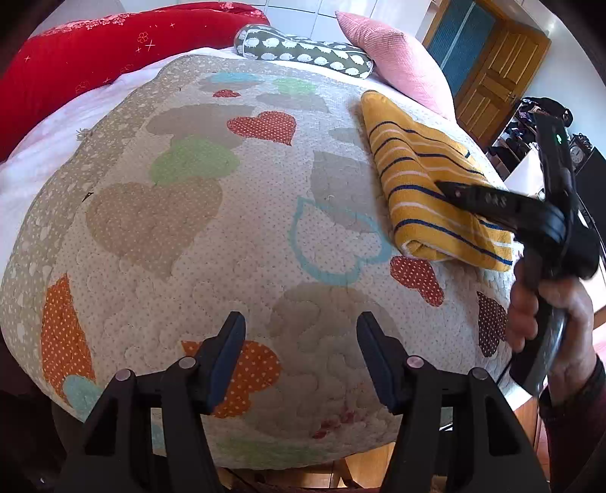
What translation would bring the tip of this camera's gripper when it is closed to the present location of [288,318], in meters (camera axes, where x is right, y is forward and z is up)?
(-0.008, 0.013, -0.006)

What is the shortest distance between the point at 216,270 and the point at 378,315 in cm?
11.7

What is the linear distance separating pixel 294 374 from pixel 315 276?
68 mm

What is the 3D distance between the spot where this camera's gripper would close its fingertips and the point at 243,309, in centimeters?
3.7

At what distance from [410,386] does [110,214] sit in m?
0.227

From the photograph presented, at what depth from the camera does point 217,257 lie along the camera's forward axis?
0.153m

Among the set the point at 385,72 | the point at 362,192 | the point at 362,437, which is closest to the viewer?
the point at 362,437

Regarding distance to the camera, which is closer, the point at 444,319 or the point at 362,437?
the point at 362,437

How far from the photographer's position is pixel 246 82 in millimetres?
346

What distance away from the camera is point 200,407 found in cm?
5.9

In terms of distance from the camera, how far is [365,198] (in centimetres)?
22.7

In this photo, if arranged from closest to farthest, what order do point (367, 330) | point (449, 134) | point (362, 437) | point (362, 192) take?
1. point (367, 330)
2. point (362, 437)
3. point (362, 192)
4. point (449, 134)

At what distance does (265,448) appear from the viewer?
0.117m

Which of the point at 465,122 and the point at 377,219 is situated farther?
the point at 465,122

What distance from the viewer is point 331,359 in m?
0.140

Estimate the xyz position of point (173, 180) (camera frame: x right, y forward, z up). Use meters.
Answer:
(-0.120, 0.188, 0.070)

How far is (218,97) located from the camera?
293 millimetres

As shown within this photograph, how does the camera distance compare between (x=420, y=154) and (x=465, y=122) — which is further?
(x=465, y=122)

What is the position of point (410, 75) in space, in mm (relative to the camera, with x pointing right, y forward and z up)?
(300, 444, 491)

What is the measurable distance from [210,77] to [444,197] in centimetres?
45.6

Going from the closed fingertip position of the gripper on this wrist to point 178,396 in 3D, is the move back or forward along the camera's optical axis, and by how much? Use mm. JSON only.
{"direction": "back", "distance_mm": 75}

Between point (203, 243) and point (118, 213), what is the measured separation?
8.7 centimetres

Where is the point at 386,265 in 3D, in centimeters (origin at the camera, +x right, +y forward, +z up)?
(7.1, 18.3, -0.9)

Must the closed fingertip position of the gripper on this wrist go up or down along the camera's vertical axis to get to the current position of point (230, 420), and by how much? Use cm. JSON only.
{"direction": "down", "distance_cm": 6.9}

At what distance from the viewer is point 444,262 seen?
20.8cm

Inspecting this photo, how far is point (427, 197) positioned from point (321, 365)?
0.567 ft

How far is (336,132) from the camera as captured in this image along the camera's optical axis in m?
0.291
